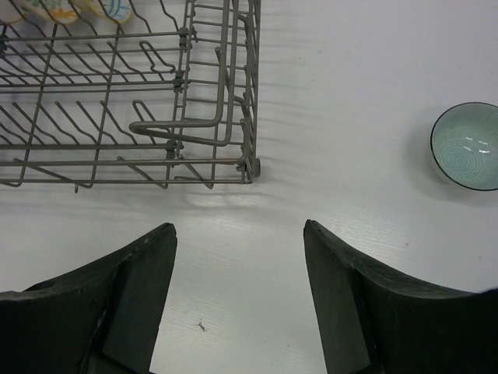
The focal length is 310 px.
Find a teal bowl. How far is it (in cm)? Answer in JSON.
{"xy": [467, 146], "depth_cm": 40.0}
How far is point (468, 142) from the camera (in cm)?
39.9
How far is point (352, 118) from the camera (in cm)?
44.8
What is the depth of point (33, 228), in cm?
45.7
